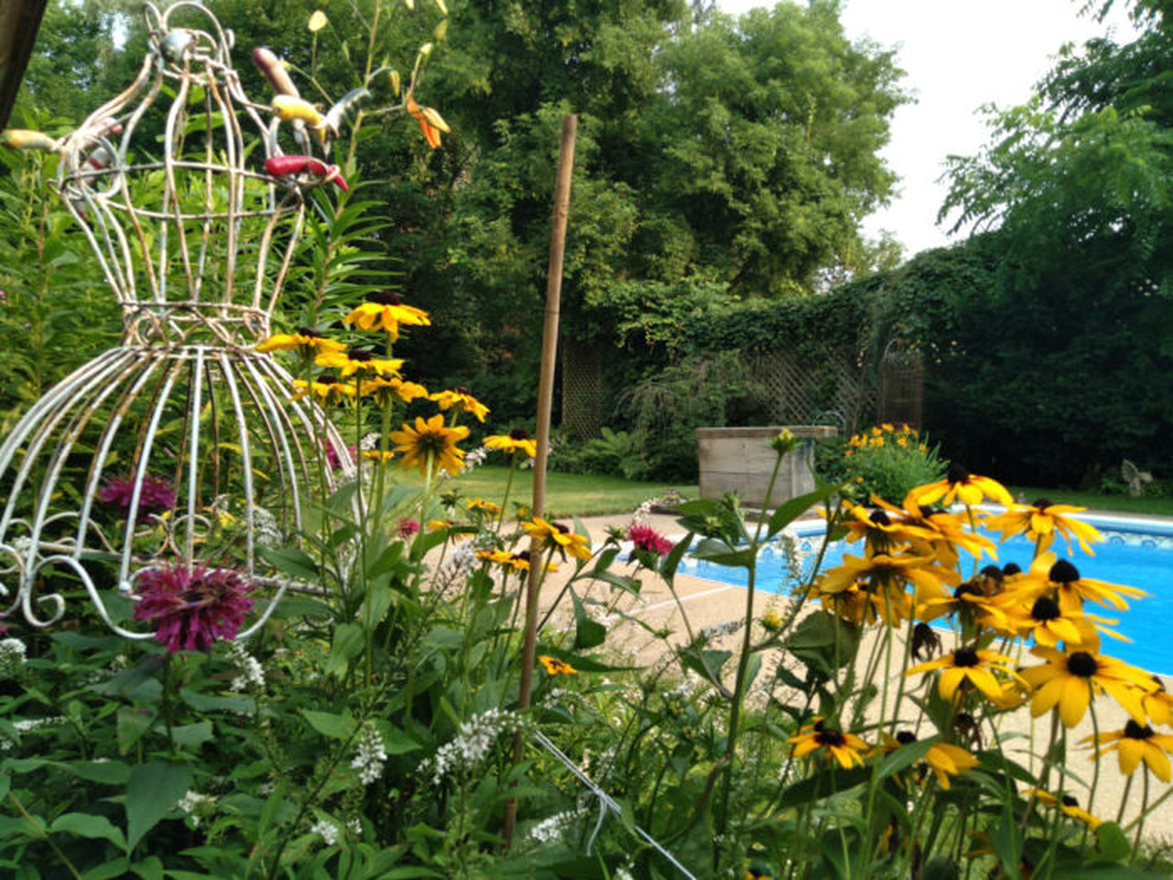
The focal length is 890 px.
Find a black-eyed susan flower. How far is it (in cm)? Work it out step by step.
Position in the image: (1081, 683)
Endpoints: (1023, 679), (1152, 688)
Span in the image = √((1152 − 1023)² + (688 − 679)²) = 129 px
Physical span ≈ 8.5 cm
Depth = focal length × physical span / span in the image = 890 × 8.5 / 129 = 58.6 cm
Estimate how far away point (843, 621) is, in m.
0.676
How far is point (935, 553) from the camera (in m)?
0.627
